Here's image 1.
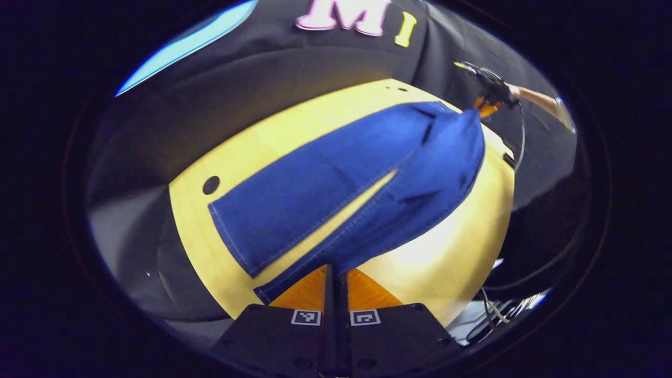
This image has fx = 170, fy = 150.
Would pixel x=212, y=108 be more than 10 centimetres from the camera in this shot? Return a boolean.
true
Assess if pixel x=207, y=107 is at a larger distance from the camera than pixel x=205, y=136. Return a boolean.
false
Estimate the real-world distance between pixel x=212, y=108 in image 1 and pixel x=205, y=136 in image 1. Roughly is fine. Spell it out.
eight centimetres
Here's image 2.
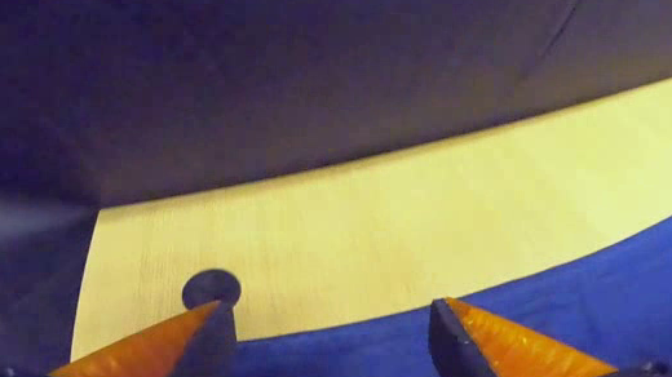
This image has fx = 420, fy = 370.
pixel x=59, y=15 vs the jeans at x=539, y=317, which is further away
the jeans at x=539, y=317
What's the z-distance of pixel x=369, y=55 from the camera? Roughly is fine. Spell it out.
twenty-six centimetres
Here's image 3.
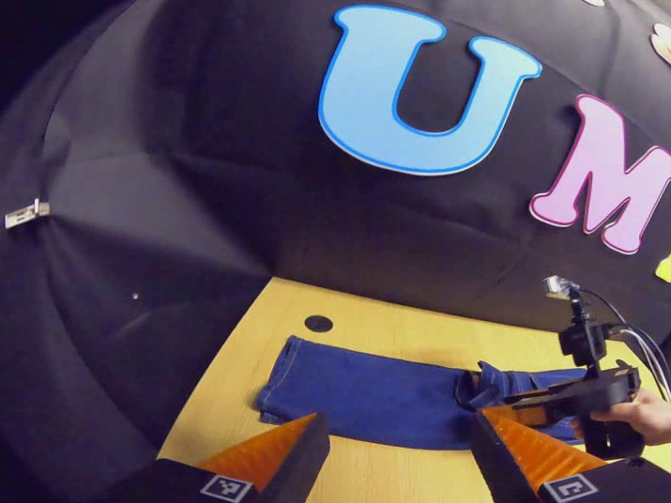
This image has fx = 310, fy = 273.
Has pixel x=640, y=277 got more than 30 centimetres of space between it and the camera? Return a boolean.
true
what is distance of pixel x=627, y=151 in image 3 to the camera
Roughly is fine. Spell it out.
thirty-three centimetres
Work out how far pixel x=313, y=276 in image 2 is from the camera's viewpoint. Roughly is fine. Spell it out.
thirty-three centimetres
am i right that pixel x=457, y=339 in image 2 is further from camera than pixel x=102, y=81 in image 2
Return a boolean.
false
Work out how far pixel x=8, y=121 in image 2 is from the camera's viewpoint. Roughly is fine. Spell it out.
twenty-two centimetres
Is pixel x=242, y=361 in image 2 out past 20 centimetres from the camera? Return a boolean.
true
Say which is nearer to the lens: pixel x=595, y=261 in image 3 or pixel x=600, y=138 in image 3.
pixel x=600, y=138 in image 3
